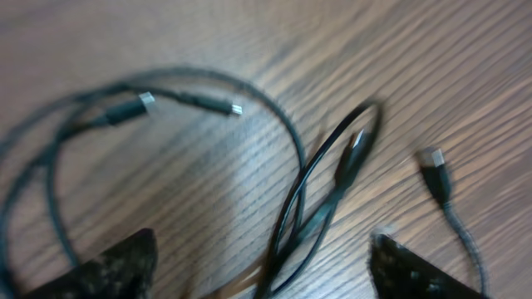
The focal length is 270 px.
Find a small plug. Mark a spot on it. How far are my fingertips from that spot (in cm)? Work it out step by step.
Where the fingertips would meet: at (264, 245), depth ≈ 9.5 cm
Small plug: at (429, 156), depth ≈ 20.9 cm
Forward = object depth − fingertip depth = 20.9 − 9.5 = 11.4 cm
Right of the fingertips ≈ 12.8 cm
Down from the fingertips ≈ -2.9 cm
Total distance = √(forward² + right² + down²) = √(11.4² + 12.8² + (-2.9)²) = 17.4 cm
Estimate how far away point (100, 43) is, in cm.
17.0
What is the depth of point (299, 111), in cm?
19.2
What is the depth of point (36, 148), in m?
0.159
